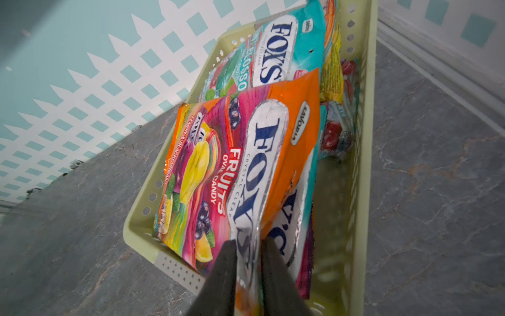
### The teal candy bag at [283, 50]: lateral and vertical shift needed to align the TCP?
0.030 meters to the right; 0.094 meters up.

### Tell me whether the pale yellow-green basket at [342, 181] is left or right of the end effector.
Right.

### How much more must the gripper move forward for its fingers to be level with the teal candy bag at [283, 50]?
0.120 meters.

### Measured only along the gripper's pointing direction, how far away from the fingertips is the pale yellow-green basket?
0.093 meters.

